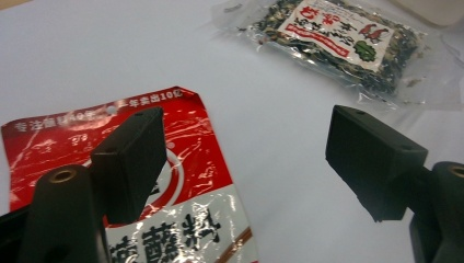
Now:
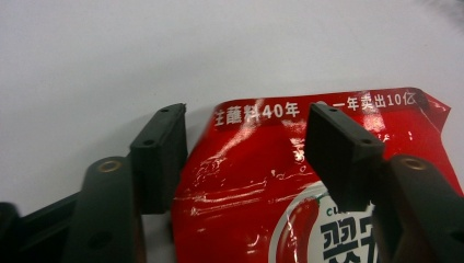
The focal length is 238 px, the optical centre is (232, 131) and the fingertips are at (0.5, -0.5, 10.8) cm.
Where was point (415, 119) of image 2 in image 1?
[184, 104]
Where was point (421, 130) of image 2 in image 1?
[191, 110]
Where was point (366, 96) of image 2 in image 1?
[144, 97]
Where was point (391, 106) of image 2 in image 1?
[164, 100]
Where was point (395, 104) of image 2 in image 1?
[167, 98]
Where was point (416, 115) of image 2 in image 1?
[184, 102]
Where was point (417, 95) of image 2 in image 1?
[180, 90]
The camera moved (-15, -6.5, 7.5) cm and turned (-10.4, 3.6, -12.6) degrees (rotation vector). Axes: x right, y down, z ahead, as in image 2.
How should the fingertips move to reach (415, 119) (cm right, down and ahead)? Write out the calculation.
Match in image 1: (184, 104)
Lens distortion: small
Corrected for the turn = (184, 104) rotated by (10.4, -3.6, 12.6) degrees = (178, 46)
Disparity in x = 178 - 415 = -237 px
Pixels from centre = 178 - 232 = -54 px
Depth = (focal length * move right - pixels from centre * move ahead) / disparity = (238 * (-15) - (-54) * 7.5) / (-237) = (-3570 - (-405)) / (-237) = -3165 / (-237) = 13.4 cm
Right of the camera = (x - centre x) * depth / focal length = (415 - 232) * 13.4 / 238 = 10.3 cm
Down from the camera = (y - centre y) * depth / focal length = (119 - 131) * 13.4 / 238 = -0.7 cm
Offset = (right, down, depth) - fingertips = (10.3, -0.7, 13.4) - (0.5, -0.5, 10.8) = (9.8, -0.2, 2.6) cm
Would the fingertips close on that exact spot? no
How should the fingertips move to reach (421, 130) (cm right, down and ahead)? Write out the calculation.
Match in image 1: (191, 110)
Lens distortion: small
Corrected for the turn = (191, 110) rotated by (10.4, -3.6, 12.6) degrees = (184, 54)
Disparity in x = 184 - 421 = -237 px
Pixels from centre = 184 - 232 = -48 px
Depth = (focal length * move right - pixels from centre * move ahead) / disparity = (238 * (-15) - (-48) * 7.5) / (-237) = (-3570 - (-360)) / (-237) = -3210 / (-237) = 13.5 cm
Right of the camera: about 10.9 cm
Down from the camera: about -0.1 cm
Offset = (right, down, depth) - fingertips = (10.9, -0.1, 13.5) - (0.5, -0.5, 10.8) = (10.4, 0.4, 2.7) cm
Would the fingertips close on that exact spot? no
